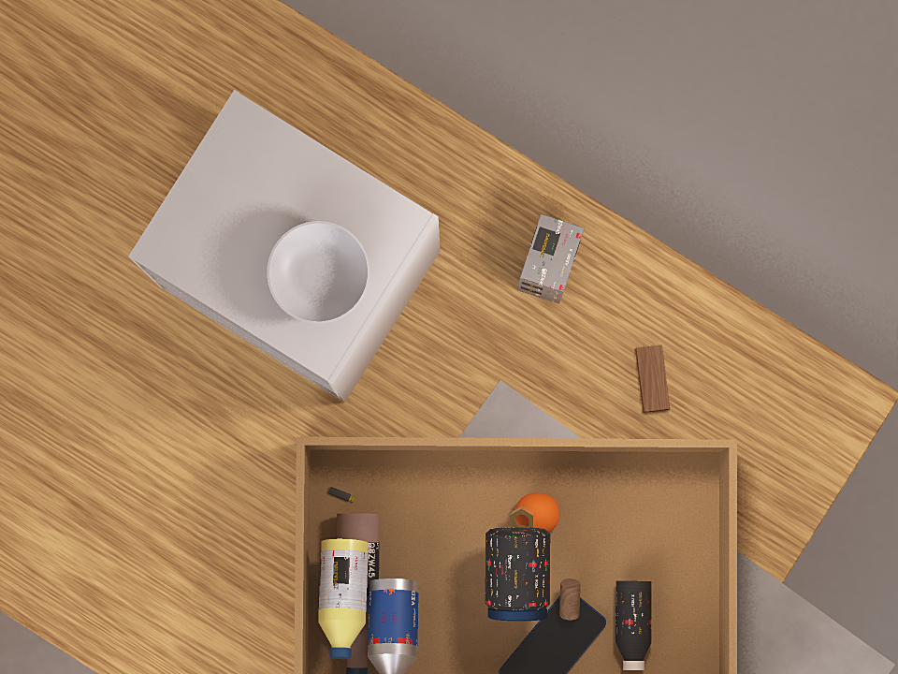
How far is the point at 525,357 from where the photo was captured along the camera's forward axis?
4609 mm

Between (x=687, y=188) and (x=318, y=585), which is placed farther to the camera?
(x=687, y=188)

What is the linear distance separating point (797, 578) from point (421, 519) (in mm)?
1012

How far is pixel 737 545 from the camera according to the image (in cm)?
458.9

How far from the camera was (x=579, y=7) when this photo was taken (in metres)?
5.449

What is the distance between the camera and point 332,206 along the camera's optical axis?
417.8cm

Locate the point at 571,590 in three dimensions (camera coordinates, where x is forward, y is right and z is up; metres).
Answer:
(4.524, 0.170, -0.352)

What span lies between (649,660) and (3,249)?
1.084 m

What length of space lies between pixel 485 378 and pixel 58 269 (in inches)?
24.67

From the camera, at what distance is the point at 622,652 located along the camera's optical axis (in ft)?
14.889

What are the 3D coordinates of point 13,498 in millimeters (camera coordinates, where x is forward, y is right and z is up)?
(4596, -615, -228)

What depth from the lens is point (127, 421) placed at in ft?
15.104

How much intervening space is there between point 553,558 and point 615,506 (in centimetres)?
11.4

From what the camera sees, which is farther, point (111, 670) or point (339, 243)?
point (111, 670)

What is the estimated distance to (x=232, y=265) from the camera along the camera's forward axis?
4.173m

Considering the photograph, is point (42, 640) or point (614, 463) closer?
point (614, 463)

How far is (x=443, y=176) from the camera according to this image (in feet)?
15.183

